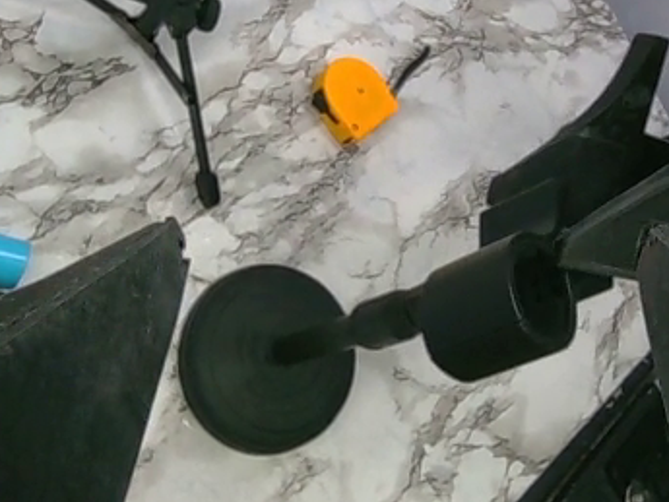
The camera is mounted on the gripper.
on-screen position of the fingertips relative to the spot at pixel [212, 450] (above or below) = above
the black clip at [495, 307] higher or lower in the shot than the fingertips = lower
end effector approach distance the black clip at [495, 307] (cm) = 4
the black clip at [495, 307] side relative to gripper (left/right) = right
